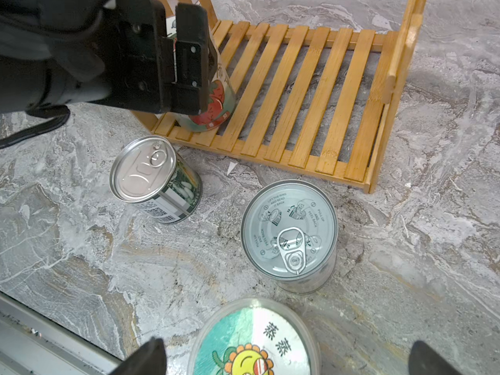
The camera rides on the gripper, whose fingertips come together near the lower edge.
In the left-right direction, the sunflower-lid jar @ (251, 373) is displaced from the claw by two centimetres left.
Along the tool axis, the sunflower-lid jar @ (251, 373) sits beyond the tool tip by four centimetres.
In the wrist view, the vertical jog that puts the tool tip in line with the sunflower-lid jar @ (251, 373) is seven centimetres down.
